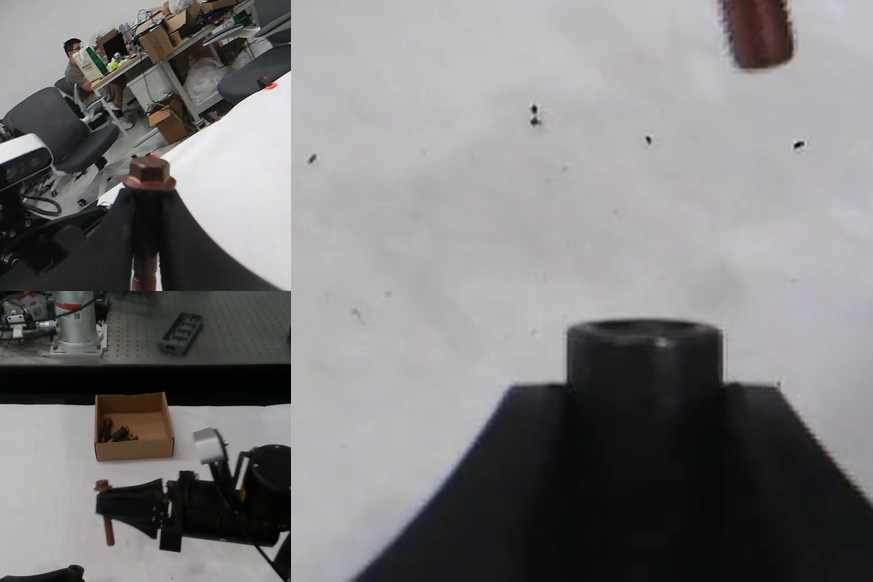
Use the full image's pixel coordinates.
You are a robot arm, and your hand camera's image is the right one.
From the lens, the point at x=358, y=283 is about 0.297 m away.
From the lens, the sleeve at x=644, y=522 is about 0.108 m away.
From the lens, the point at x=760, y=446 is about 0.100 m away.
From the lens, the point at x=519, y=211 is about 0.333 m away.
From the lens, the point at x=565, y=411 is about 0.111 m away.
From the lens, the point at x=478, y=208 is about 0.329 m away.
